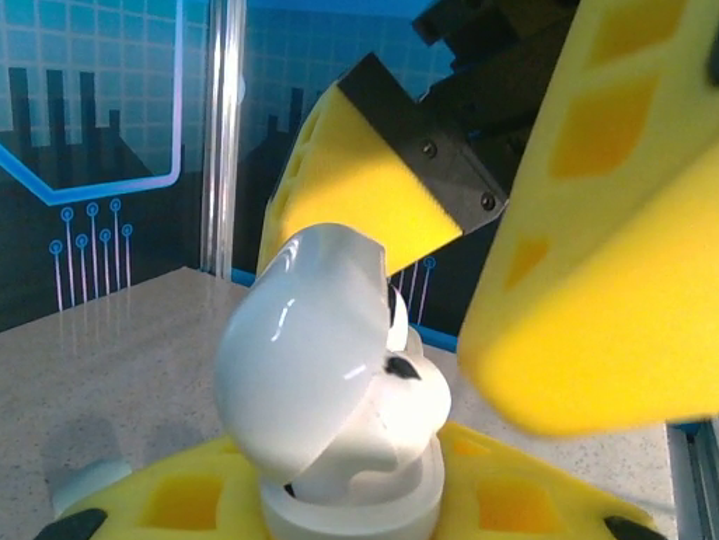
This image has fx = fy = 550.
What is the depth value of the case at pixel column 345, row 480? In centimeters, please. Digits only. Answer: 5.5
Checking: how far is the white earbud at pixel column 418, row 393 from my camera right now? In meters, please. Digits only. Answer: 0.061
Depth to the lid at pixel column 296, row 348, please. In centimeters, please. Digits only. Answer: 5.3
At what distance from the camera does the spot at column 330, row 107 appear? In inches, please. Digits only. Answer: 5.8
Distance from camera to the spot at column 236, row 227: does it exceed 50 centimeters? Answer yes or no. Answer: yes
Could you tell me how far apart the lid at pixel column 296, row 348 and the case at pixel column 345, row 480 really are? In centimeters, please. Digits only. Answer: 1.5
